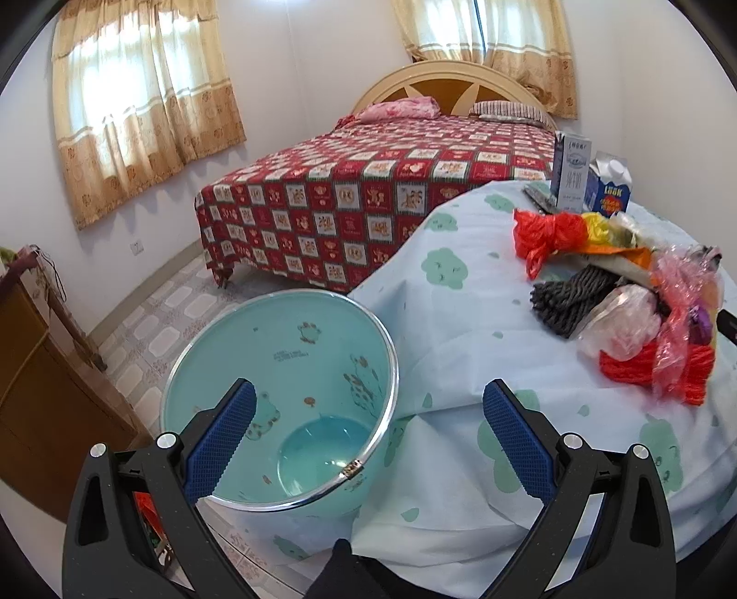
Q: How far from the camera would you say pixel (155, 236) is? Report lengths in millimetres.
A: 1592 mm
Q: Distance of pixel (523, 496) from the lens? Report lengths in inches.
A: 4.6 in
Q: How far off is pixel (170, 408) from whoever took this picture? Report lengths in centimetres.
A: 20.3 cm
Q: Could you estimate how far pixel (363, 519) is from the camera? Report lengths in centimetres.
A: 17.8 cm
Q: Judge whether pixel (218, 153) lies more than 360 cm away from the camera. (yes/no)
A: No
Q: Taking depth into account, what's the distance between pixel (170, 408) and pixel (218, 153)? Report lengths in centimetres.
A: 238.8 cm
